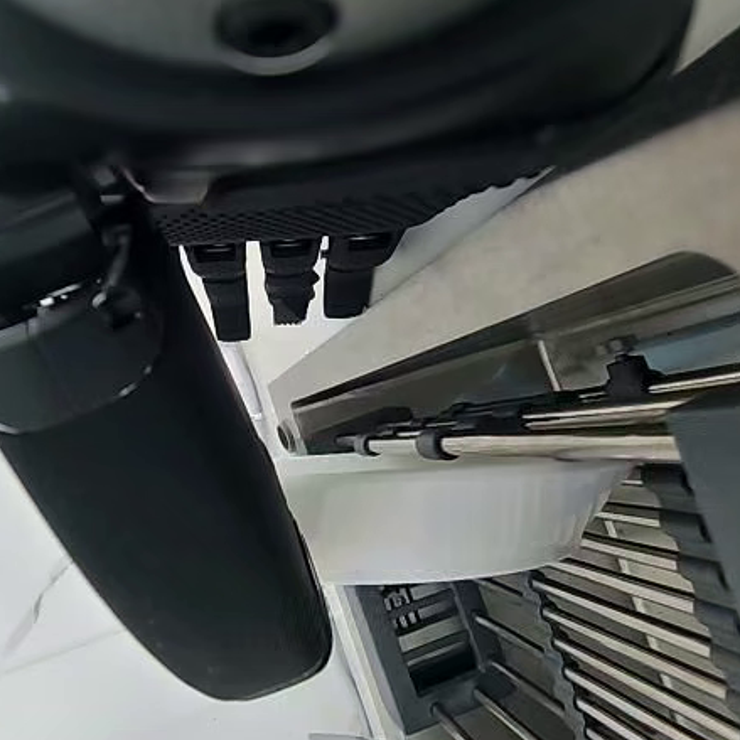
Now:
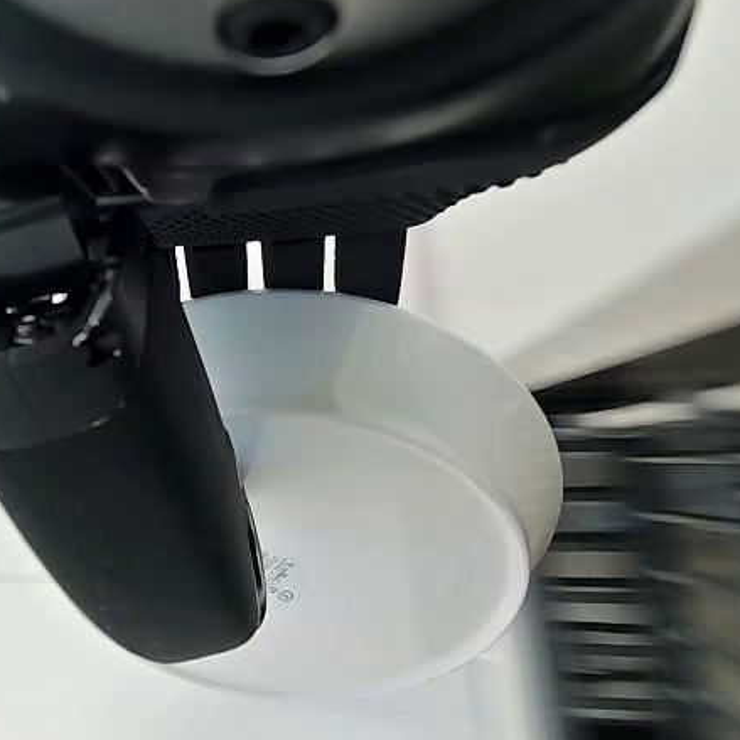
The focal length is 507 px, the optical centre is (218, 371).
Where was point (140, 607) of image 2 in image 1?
on the gripper
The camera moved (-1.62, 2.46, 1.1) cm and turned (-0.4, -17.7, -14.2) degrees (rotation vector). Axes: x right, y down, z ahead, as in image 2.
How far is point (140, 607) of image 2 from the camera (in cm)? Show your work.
Match in image 1: it moves with the camera, so can't triangulate
Depth by eye: about 8.6 cm
